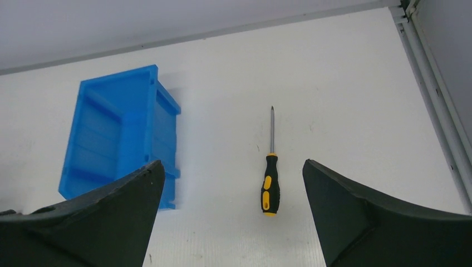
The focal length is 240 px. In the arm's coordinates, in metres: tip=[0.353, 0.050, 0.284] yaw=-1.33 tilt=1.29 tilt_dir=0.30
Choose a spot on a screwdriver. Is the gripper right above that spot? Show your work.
Screwdriver: at (271, 189)
Spot straight below the gripper: (268, 208)
Gap right in the image: about 0.007 m
Gap up in the image: about 0.029 m
Image right, in the arm's axes = (cos(yaw), sin(yaw)) = (cos(-1.33), sin(-1.33)) = (0.238, -0.971)
Image up, in the arm's axes = (-sin(yaw), cos(yaw)) = (0.971, 0.238)
Move = gap right * image right + gap up * image up = 0.007 * (0.238, -0.971) + 0.029 * (0.971, 0.238) = (0.030, 0.000) m
Target = tip + move = (0.353, 0.050) + (0.030, 0.000) = (0.383, 0.050) m
Length of the move = sqrt(0.030^2 + 0.000^2) = 0.030 m
Lined up (within 0.02 m)? 0.030 >= 0.02, so no
